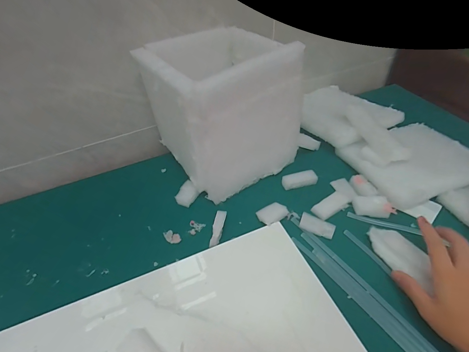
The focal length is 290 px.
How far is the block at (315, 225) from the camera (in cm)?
46.8
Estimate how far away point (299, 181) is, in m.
0.530
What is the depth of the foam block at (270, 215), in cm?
48.8
